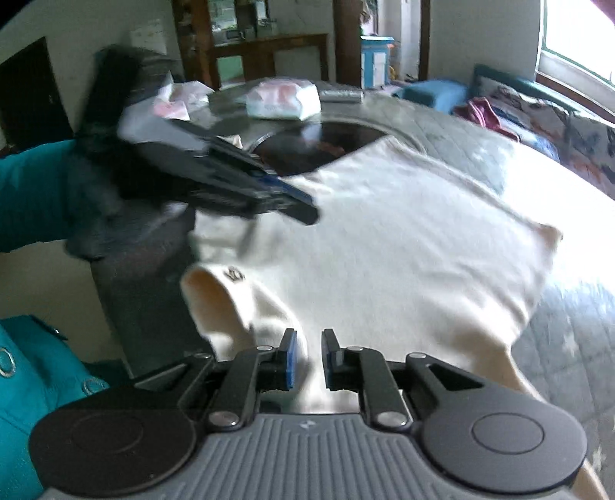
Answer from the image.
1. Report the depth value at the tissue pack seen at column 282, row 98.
about 0.45 m
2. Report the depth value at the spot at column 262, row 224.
about 0.28 m
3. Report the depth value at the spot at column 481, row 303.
about 0.20 m
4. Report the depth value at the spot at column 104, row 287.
about 0.24 m
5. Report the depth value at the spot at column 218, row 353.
about 0.17 m
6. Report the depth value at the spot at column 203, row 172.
about 0.17 m
